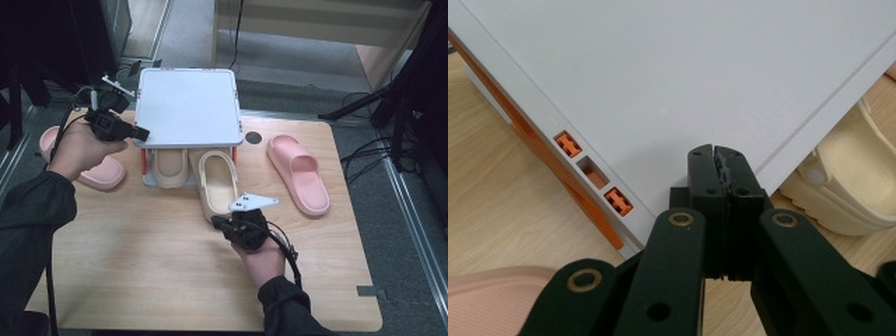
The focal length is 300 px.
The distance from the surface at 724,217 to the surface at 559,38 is 9.5 cm.
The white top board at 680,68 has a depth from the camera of 12.5 cm.
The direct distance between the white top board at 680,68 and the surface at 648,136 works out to 3.4 cm.
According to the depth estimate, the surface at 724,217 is 7.9 cm from the camera.
